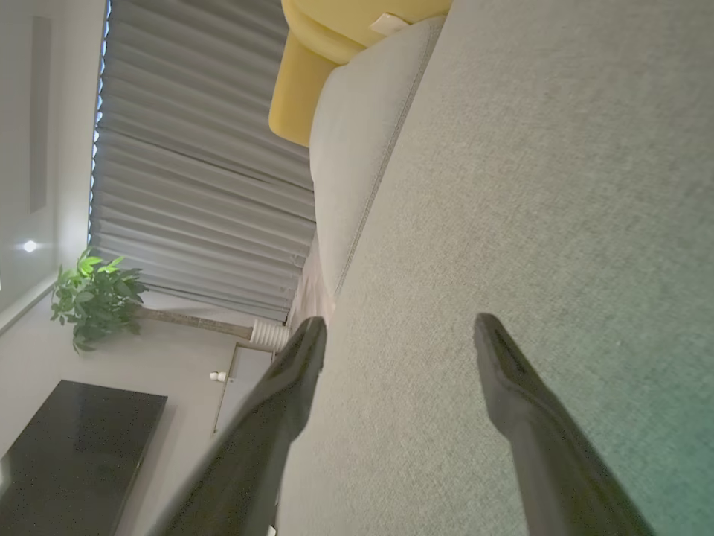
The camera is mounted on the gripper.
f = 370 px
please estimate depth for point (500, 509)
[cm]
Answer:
14
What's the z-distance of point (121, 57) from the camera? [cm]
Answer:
333
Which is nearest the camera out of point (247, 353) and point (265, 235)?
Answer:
point (247, 353)
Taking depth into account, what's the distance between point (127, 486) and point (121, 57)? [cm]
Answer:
333
